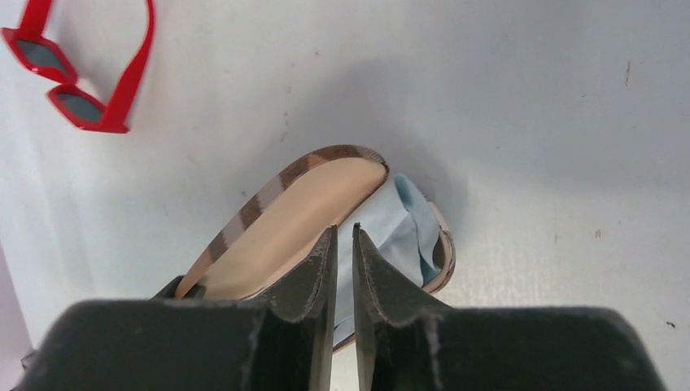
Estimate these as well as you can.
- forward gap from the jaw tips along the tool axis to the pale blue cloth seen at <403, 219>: 2.3 centimetres
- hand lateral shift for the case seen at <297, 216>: Left 2.7 centimetres
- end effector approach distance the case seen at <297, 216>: 3.4 centimetres
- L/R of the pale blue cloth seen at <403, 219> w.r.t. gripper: Right
